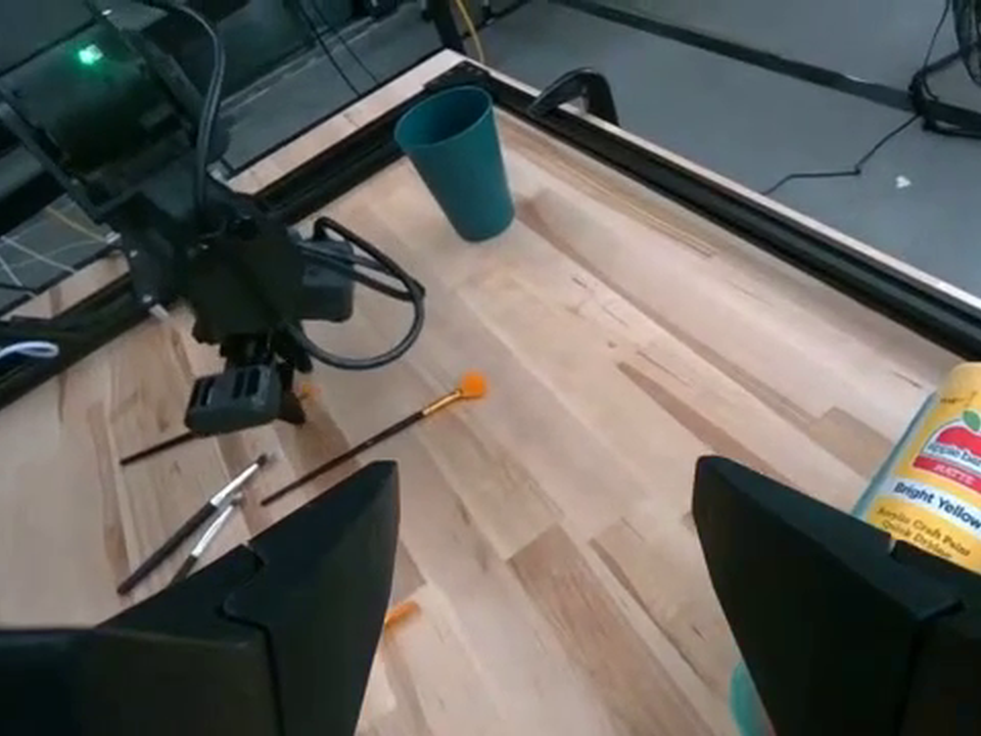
If the cup is to end up where the yellow bottle near (975,467) is now, must it go right or left in the camera view? -> right
Cropping steadily from the right border, which object starts losing pixels first: the yellow bottle near (975,467) or the cup? -> the yellow bottle
A scan reads the image's pixels row by row starting from the top. Which does it reach first, the yellow bottle near (975,467) or the cup? -> the cup
